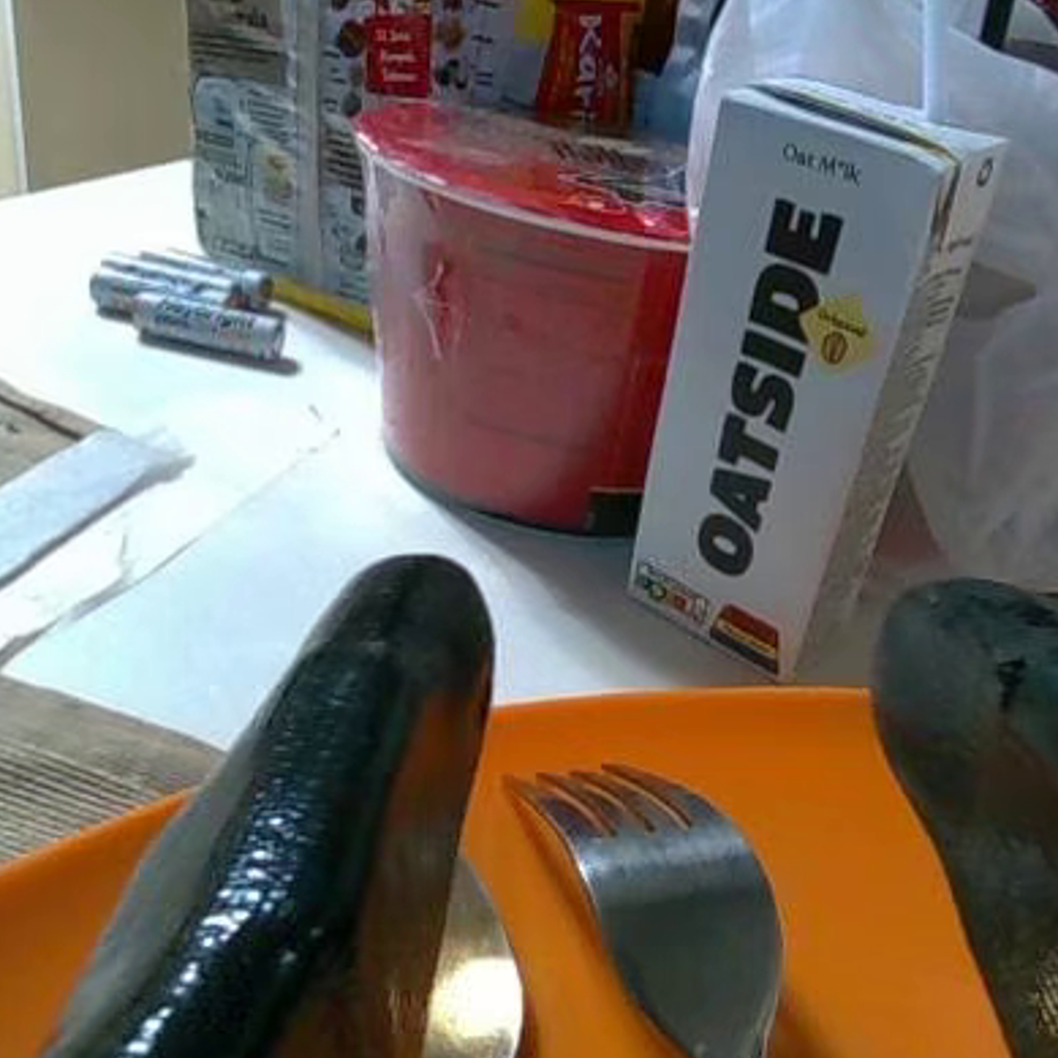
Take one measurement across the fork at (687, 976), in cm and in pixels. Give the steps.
True span ≈ 2.3 cm
Opposite edges: (635, 1005), (783, 925)
Span in the image = √((783 - 635)² + (1005 - 925)²) = 168 px
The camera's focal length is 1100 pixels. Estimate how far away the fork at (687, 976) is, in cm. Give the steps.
Depth = focal length · true span / span in the image = 1100 · 2.3 / 168 = 15.1 cm
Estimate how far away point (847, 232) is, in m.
0.189
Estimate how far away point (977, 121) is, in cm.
19.9
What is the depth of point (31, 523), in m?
0.238
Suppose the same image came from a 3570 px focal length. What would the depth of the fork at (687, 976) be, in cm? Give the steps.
Depth = focal length · true span / span in the image = 3570 · 2.3 / 168 = 48.9 cm
